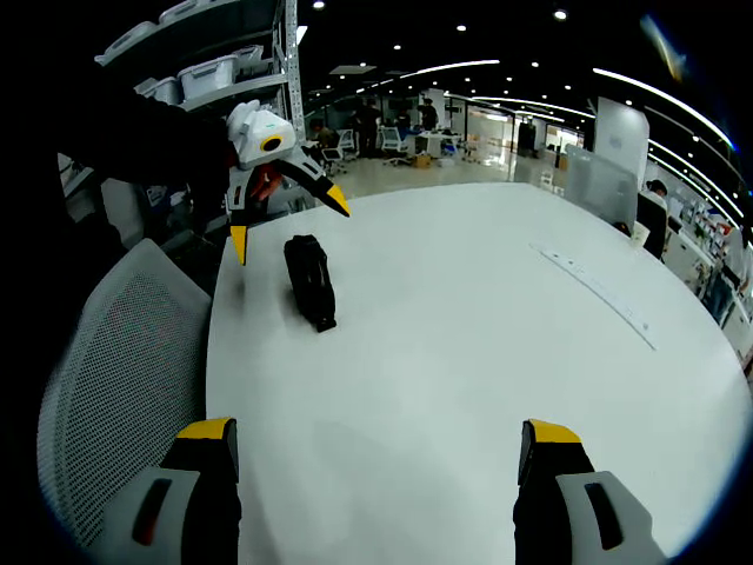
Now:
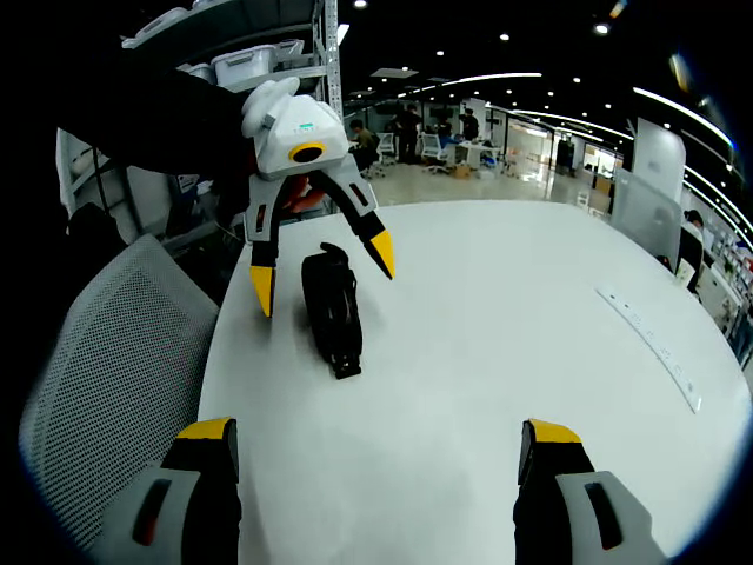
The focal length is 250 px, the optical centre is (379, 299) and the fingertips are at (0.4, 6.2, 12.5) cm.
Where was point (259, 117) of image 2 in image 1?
[238, 126]
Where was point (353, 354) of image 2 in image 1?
[329, 313]
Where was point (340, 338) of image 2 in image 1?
[316, 300]
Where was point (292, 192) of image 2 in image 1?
[257, 183]
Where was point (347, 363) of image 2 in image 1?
[325, 318]
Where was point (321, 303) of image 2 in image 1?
[302, 271]
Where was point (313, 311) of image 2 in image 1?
[295, 278]
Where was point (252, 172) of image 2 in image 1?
[232, 165]
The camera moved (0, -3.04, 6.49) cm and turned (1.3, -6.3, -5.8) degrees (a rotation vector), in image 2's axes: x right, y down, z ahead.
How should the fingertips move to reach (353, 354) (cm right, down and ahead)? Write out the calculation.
Same point in image 1: (329, 313)
Lens distortion: small
Without the rotation = (329, 313) rotated by (-1.3, 6.3, 5.8) degrees = (356, 315)
Parallax in y = 315 - 354 = -39 px
Pixels from centre = 315 - 299 = 16 px
Depth = (focal length * move down - pixels from centre * move ahead) / parallax = (250 * (-3.04) - 16 * 6.49) / (-39) = (-760 - 103.84) / (-39) = -863.84 / (-39) = 22.1 cm
Right of the camera ~ -2.3 cm
Down from the camera ~ 5.1 cm
Offset = (right, down, depth) - fingertips = (-2.3, 5.1, 22.1) - (0.4, 6.2, 12.5) = (-2.7, -1.1, 9.6) cm
Is that point where the fingertips would close? no
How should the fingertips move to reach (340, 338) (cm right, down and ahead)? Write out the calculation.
Same point in image 1: (316, 300)
Lens distortion: small
Without the rotation = (316, 300) rotated by (-1.3, 6.3, 5.8) degrees = (344, 301)
Parallax in y = 301 - 338 = -37 px
Pixels from centre = 301 - 299 = 2 px
Depth = (focal length * move down - pixels from centre * move ahead) / parallax = (250 * (-3.04) - 2 * 6.49) / (-37) = (-760 - 12.98) / (-37) = -772.98 / (-37) = 20.9 cm
Right of the camera = (x - centre x) * depth / focal length = (340 - 379) * 20.9 / 250 = -3.3 cm
Down from the camera = (y - centre y) * depth / focal length = (338 - 299) * 20.9 / 250 = 3.3 cm
Offset = (right, down, depth) - fingertips = (-3.3, 3.3, 20.9) - (0.4, 6.2, 12.5) = (-3.7, -2.9, 8.4) cm
Is that point where the fingertips would close? no
